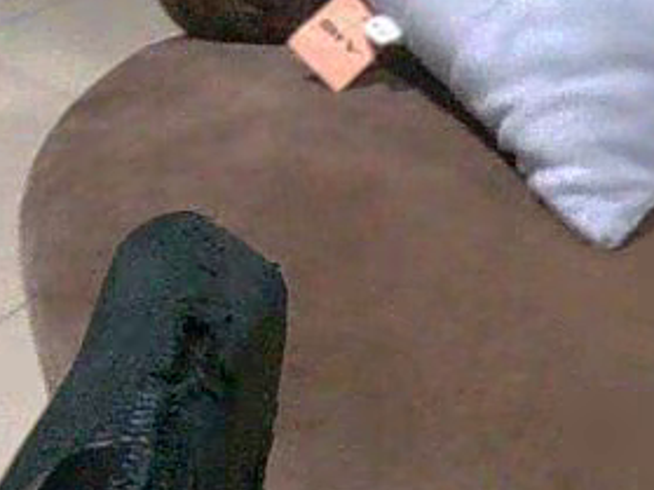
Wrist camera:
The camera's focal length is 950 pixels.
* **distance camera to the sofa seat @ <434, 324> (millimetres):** 393
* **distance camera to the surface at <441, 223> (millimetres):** 435
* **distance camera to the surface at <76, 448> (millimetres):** 64
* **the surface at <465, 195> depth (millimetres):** 448
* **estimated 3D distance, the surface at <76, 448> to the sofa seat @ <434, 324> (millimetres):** 335
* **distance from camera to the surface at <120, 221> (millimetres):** 480
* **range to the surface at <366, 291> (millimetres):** 410
